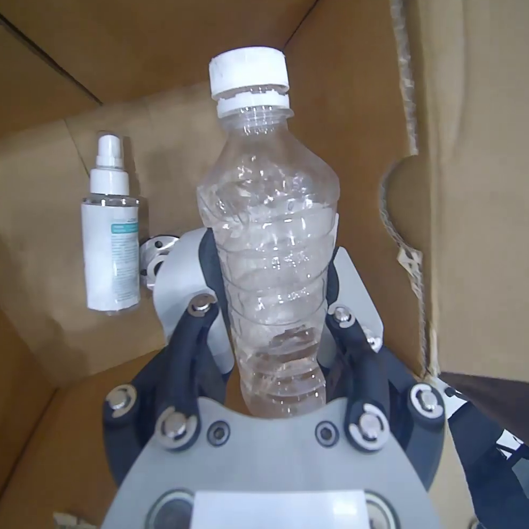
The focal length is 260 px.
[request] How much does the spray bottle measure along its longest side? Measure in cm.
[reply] 13.7 cm
